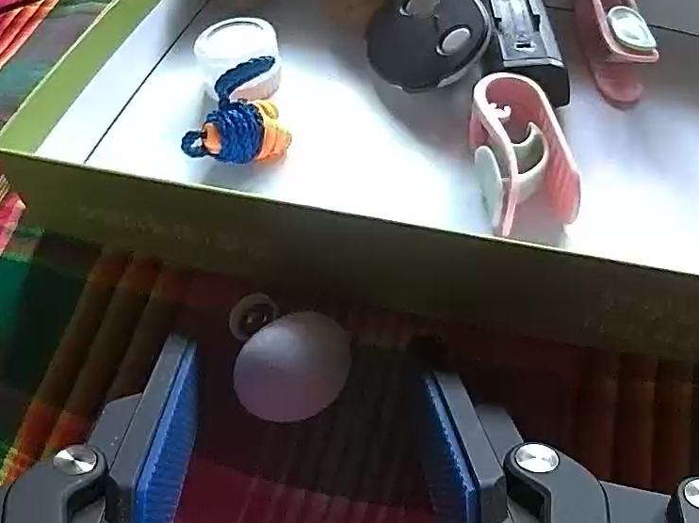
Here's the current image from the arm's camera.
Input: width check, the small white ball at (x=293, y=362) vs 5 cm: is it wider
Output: no
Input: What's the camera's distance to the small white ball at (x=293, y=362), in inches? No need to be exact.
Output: 4 in
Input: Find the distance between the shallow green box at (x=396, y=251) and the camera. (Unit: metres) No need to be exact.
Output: 0.11 m
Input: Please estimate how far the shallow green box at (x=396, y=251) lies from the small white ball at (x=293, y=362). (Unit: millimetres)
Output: 29 mm
